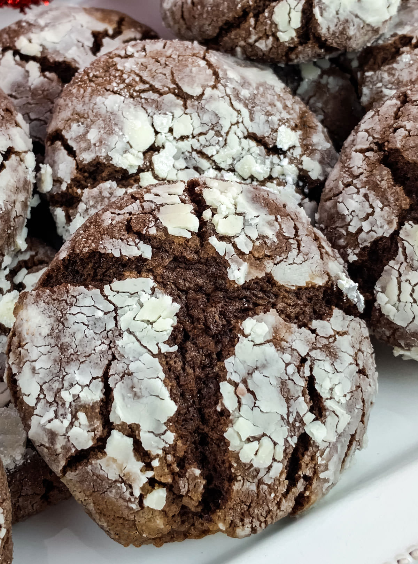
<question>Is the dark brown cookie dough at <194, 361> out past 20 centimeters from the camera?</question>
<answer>no</answer>
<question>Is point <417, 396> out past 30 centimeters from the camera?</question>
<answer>no</answer>
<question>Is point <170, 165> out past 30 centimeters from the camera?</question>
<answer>no</answer>
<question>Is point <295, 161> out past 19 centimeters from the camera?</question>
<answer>no</answer>
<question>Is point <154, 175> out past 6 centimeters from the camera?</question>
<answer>yes</answer>
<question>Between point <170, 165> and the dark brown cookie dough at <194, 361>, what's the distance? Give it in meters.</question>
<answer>They're about 0.038 meters apart.</answer>
